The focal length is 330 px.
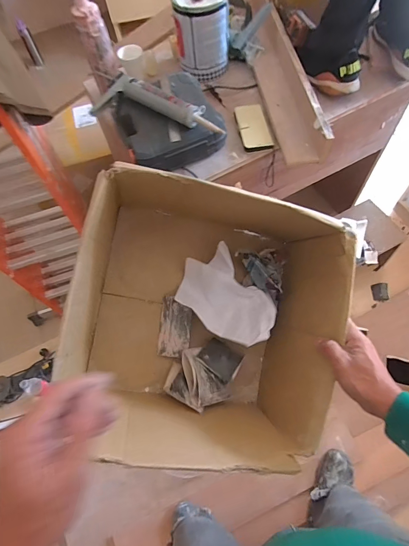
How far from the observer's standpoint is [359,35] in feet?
2.829

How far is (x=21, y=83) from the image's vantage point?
73.8 cm

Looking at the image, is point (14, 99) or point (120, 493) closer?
point (14, 99)

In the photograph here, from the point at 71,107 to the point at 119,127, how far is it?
0.825 metres

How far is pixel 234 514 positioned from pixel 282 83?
139.0cm

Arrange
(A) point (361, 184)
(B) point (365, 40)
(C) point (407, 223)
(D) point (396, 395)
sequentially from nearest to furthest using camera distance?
(D) point (396, 395), (B) point (365, 40), (A) point (361, 184), (C) point (407, 223)

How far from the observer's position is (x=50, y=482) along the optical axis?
24.6 centimetres

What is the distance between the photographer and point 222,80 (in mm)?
1075

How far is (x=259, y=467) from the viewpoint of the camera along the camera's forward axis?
17.95 inches

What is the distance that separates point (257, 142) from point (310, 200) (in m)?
0.746

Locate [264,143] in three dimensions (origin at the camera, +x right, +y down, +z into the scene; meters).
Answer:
(0.166, -0.354, 0.913)

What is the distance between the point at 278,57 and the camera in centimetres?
107.3

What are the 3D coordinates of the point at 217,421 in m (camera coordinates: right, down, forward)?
(0.021, 0.254, 0.572)

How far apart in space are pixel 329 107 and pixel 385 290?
825 mm

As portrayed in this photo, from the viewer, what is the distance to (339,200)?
1.539 m

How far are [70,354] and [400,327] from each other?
135.2cm

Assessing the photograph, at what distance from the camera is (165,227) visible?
617mm

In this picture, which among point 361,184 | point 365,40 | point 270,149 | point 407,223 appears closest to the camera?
point 270,149

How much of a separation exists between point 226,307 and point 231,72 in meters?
0.866

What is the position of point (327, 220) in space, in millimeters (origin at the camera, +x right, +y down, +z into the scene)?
(178, -75, 481)

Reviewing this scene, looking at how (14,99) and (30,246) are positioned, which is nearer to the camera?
(14,99)

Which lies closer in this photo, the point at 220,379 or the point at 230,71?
the point at 220,379

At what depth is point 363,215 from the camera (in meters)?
1.414
